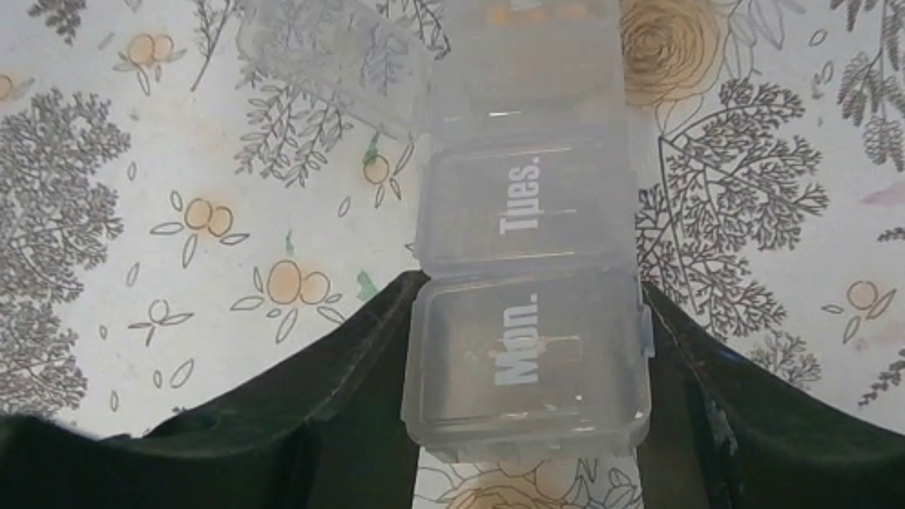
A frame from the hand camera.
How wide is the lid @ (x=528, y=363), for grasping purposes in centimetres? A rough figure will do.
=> 4 cm
